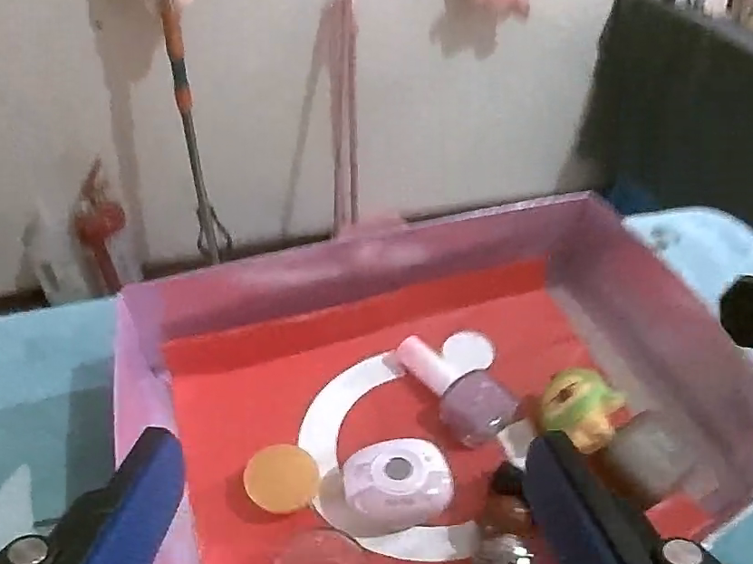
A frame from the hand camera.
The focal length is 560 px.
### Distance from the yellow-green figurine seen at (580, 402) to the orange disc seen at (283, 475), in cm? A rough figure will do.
About 16cm.

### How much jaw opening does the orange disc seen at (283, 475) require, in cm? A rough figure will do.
My estimate is 4cm.

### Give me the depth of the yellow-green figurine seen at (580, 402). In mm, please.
The depth is 271mm.

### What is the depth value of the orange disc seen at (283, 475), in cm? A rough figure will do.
Looks like 27cm.

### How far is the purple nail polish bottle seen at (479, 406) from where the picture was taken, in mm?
Somewhere near 294mm.

